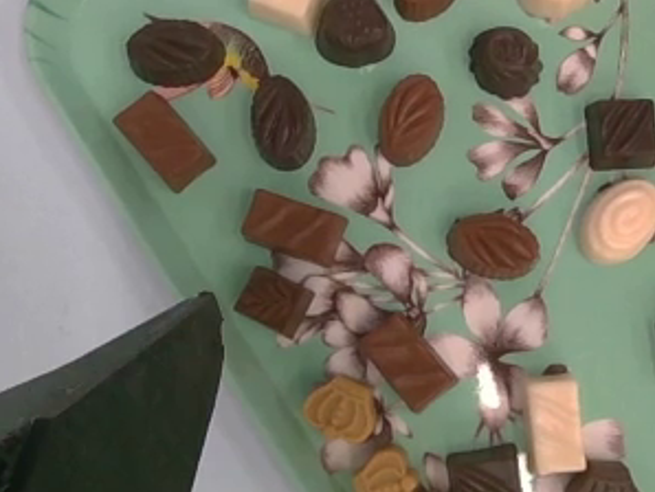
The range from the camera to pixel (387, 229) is 0.33 m.
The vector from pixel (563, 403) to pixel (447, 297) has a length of 0.06 m.
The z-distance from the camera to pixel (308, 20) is 0.34 m.
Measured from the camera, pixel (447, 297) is 0.33 m away.
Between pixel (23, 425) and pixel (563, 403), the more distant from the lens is pixel (563, 403).
